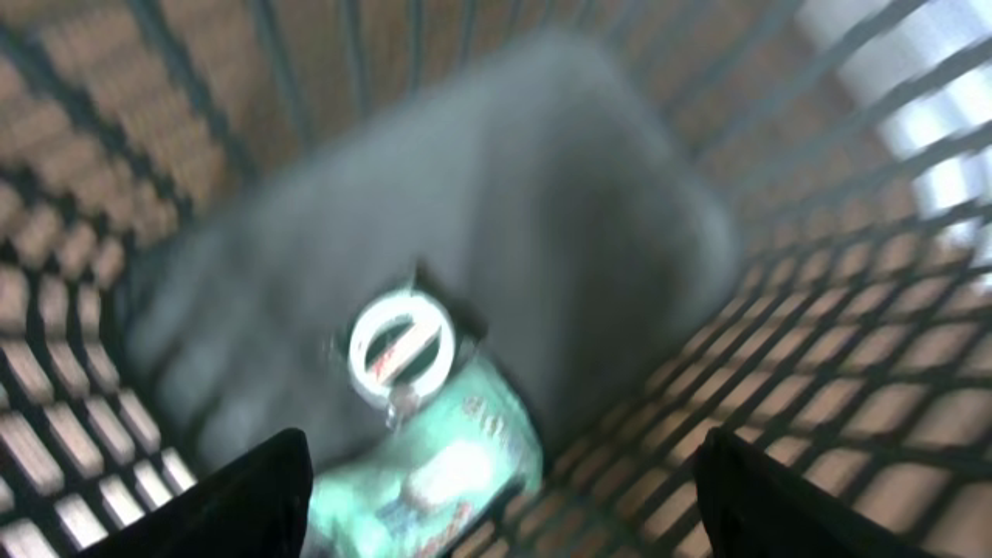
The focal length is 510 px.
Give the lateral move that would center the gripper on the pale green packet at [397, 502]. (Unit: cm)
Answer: 5.2 left
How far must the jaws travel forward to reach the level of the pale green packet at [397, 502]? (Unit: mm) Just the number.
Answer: 108
